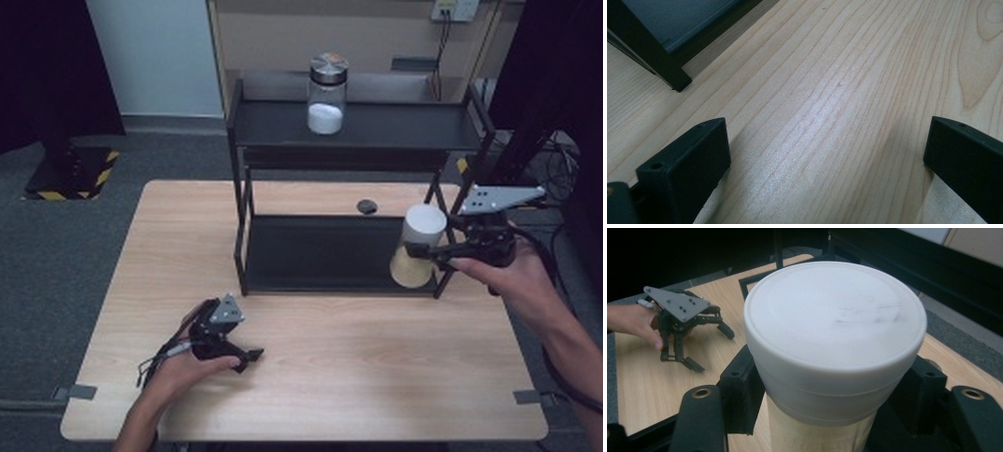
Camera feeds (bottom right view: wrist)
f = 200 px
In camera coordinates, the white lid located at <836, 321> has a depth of 6.3 centimetres.
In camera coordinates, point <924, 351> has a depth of 38.9 centimetres.
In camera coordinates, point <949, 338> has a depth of 115.8 centimetres.
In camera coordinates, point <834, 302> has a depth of 6.8 centimetres.
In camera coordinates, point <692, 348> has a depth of 41.9 centimetres.
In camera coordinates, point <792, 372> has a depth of 5.5 centimetres.
